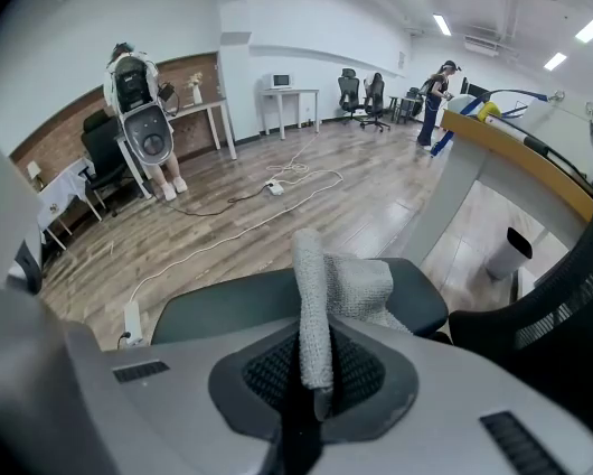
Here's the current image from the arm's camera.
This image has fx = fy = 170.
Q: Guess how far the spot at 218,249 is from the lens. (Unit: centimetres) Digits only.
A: 101.8
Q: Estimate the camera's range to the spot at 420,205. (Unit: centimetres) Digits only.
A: 113.9
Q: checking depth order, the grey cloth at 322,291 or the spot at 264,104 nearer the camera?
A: grey cloth at 322,291
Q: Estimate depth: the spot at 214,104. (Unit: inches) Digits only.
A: 57.3
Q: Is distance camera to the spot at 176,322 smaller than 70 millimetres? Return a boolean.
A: false
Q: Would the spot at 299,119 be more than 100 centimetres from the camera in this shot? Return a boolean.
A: true
